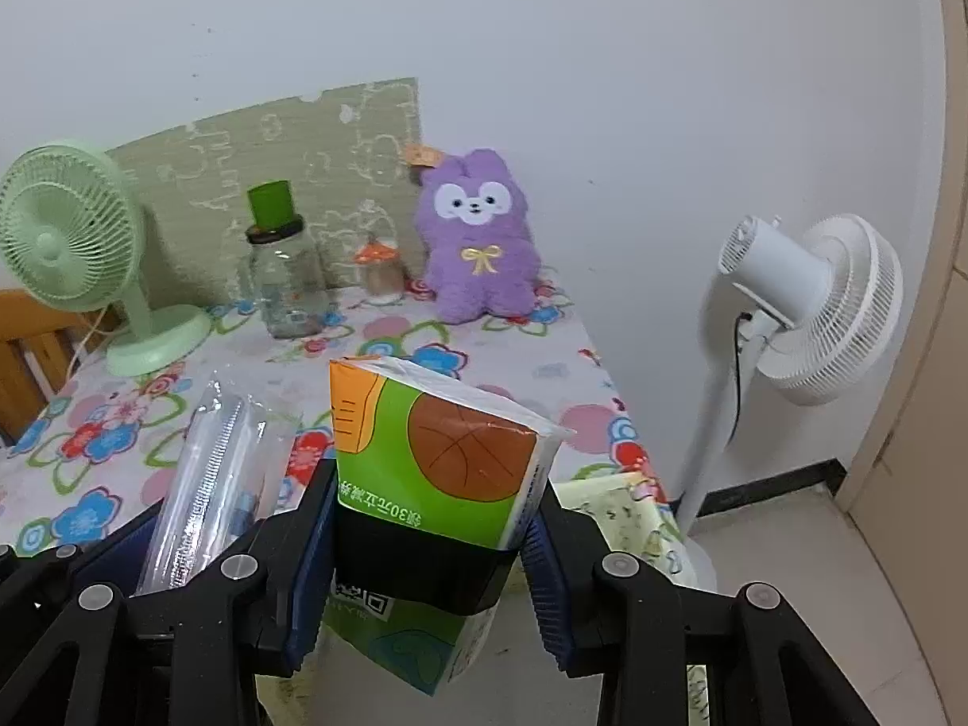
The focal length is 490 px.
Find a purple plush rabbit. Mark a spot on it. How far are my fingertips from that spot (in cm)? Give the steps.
Where the fingertips would meet: at (431, 483), depth ≈ 12.9 cm
Purple plush rabbit: at (482, 258), depth ≈ 54.7 cm
Forward = object depth - fingertip depth = 54.7 - 12.9 = 41.8 cm
Right of the fingertips ≈ 6.0 cm
Down from the fingertips ≈ -13.9 cm
Total distance = sqrt(forward^2 + right^2 + down^2) = sqrt(41.8^2 + 6.0^2 + (-13.9)^2) = 44.5 cm
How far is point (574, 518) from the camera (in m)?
0.09
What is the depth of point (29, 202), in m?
0.40
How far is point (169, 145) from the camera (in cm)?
59.3
